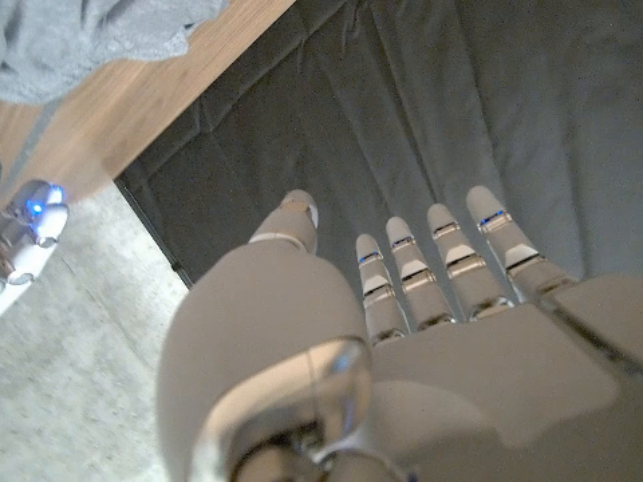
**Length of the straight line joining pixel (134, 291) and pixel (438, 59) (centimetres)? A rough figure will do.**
103 cm

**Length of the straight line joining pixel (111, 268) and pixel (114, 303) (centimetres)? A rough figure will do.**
10 cm

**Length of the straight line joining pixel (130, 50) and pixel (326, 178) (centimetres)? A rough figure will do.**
32 cm

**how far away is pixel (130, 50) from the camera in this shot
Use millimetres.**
370 mm

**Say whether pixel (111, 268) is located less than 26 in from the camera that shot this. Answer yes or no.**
no

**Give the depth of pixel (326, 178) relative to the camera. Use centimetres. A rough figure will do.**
59 cm

